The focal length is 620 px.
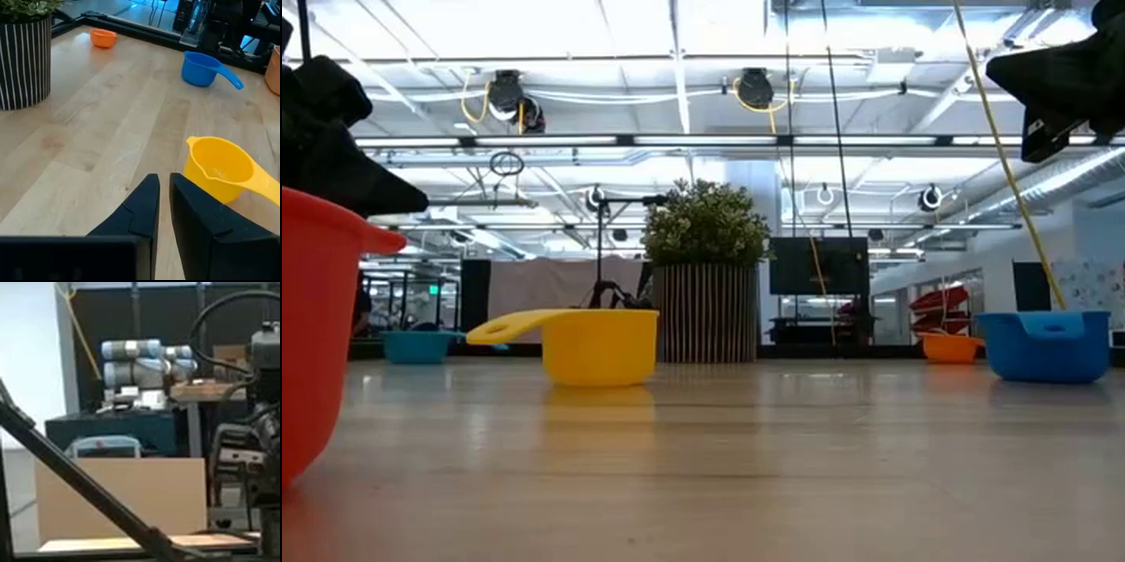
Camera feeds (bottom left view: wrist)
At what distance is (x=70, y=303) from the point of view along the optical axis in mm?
4077

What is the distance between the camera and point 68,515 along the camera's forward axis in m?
2.669

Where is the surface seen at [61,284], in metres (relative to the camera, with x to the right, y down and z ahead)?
(-0.539, -0.988, 4.768)

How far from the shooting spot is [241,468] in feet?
1.952

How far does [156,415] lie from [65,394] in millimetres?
1907

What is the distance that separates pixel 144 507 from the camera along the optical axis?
101.78 inches

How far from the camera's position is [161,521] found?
2572 millimetres

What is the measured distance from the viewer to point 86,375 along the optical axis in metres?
4.028

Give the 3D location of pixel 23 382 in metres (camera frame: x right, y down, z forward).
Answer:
(-0.801, -0.268, 4.703)

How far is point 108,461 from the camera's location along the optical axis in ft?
8.567

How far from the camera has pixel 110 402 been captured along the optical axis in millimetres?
2952

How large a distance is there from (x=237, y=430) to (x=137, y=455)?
2.180m

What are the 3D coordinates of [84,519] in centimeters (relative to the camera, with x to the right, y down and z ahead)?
(-22.2, 40.9, 265.1)

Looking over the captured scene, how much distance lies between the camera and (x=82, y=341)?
403.0 cm
